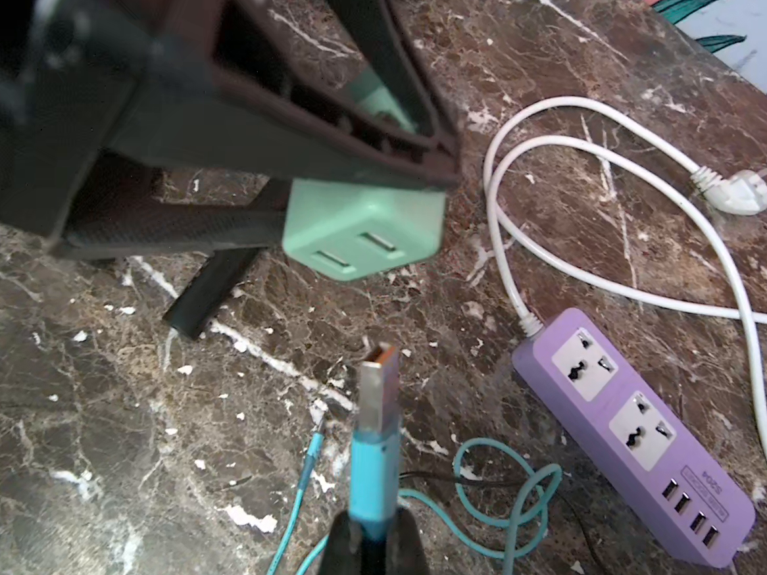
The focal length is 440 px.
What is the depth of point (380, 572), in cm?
8.2
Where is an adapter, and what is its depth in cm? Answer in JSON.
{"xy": [650, 457], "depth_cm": 27.2}
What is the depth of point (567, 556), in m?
0.276
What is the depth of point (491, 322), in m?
0.320
